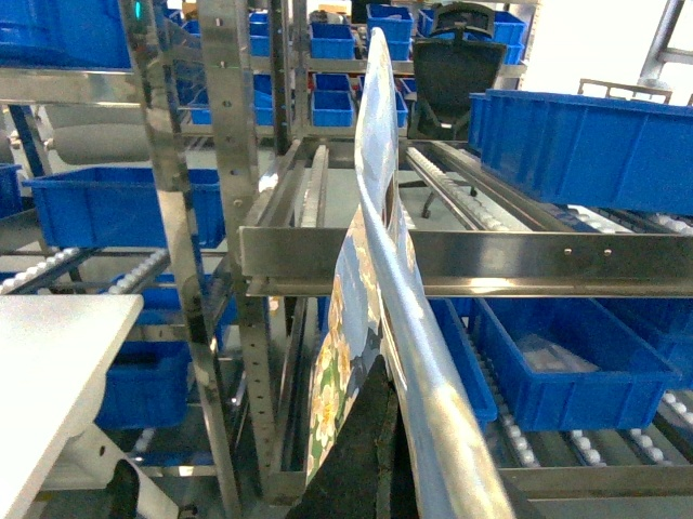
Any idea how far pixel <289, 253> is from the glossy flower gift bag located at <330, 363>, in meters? It comes to 0.415 m.
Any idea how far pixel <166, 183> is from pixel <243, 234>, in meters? It comes to 0.162 m.
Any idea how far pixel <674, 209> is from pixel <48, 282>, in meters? It comes to 1.290 m.
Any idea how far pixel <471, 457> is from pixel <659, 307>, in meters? It comes to 1.206 m.
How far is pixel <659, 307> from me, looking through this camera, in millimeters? 1034 mm or so.
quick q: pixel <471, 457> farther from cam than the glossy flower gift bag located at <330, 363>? No
